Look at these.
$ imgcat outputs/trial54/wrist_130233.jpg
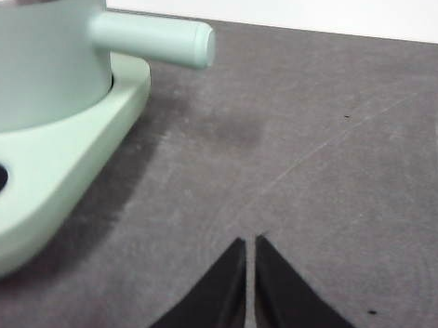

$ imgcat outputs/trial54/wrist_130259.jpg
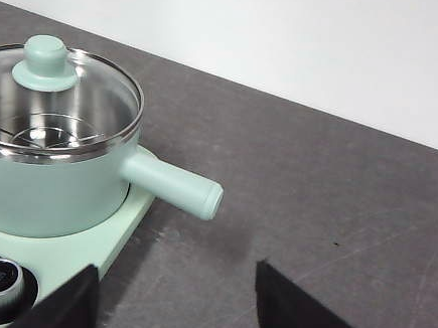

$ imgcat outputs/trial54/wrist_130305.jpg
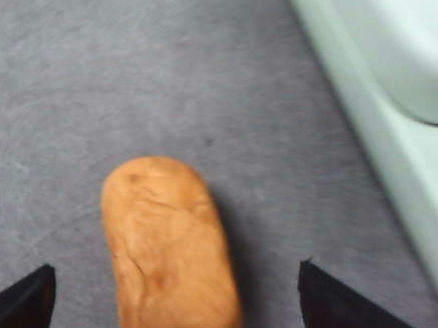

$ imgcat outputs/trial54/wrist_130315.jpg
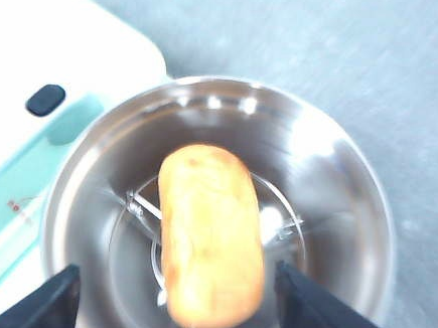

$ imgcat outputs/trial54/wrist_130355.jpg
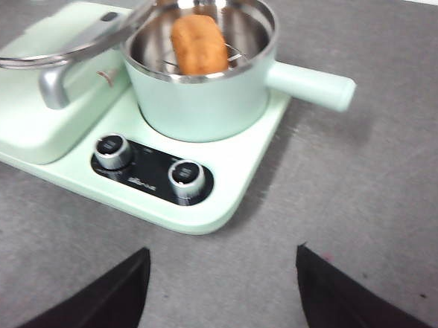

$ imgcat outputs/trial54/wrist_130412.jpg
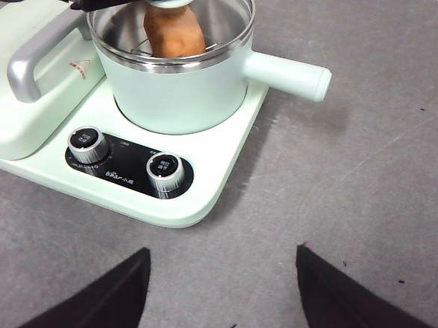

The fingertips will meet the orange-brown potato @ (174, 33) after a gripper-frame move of 4.4 centimeters to the left, 8.4 centimeters up and 24.1 centimeters forward.
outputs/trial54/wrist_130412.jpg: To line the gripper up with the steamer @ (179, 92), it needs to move 3.9 centimeters to the left.
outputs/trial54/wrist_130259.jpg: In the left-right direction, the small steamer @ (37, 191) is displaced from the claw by 10.3 centimeters to the left.
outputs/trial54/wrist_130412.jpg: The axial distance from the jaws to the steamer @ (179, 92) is 21.0 centimeters.
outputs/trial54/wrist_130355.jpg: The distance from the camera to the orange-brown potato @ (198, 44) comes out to 32.4 centimeters.
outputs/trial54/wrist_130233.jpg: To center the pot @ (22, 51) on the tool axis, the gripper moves 13.8 centimeters to the left and 3.6 centimeters up.
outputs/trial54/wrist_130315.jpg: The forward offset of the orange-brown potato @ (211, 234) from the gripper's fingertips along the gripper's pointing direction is 7.6 centimeters.
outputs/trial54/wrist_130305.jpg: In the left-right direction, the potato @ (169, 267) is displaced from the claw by 0.3 centimeters to the left.
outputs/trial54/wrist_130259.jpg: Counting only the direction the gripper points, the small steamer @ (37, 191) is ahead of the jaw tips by 20.3 centimeters.
